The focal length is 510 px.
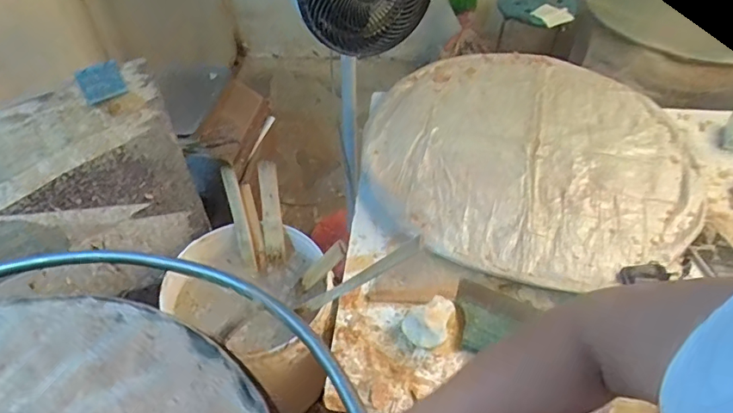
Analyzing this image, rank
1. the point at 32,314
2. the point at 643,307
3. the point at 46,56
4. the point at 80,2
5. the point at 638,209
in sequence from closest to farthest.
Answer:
1. the point at 643,307
2. the point at 32,314
3. the point at 638,209
4. the point at 46,56
5. the point at 80,2

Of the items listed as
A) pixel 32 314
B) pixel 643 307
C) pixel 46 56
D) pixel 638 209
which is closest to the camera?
pixel 643 307

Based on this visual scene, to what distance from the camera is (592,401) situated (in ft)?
1.271

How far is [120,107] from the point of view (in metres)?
0.880

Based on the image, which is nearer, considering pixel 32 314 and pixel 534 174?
pixel 32 314

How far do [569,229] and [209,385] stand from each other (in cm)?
65.2

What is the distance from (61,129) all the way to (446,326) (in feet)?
2.284

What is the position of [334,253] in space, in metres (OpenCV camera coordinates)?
(-0.054, 0.078, 0.847)

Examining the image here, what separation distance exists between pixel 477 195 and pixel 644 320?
600 mm

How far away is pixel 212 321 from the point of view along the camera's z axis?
88.6cm

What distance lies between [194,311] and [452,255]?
46.4cm

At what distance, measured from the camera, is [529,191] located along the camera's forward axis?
38.23 inches

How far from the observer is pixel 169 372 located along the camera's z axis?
22.46 inches

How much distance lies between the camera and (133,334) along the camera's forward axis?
0.601m

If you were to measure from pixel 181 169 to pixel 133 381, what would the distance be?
0.521m

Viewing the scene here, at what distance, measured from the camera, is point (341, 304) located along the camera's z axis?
33.60 inches

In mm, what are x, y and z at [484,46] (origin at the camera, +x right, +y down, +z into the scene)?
(512, -695, 2211)

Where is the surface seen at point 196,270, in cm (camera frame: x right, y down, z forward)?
(-23.0, 8.7, 69.1)

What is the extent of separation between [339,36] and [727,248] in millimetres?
822

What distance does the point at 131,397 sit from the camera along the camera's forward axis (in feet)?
1.809

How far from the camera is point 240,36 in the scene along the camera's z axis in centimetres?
265.1

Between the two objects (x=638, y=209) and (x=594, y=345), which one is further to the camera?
(x=638, y=209)

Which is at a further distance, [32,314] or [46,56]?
[46,56]
